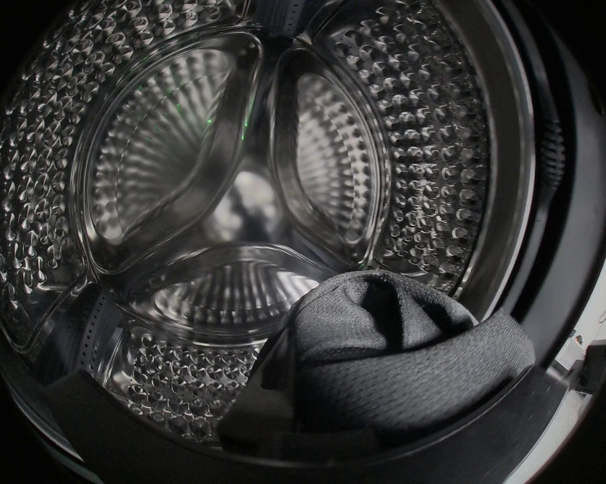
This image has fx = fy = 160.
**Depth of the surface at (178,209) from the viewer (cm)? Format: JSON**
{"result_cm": 16.3}

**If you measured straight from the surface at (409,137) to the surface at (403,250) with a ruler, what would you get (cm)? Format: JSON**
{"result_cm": 18.8}

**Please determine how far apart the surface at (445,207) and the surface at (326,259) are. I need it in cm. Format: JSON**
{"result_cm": 20.6}

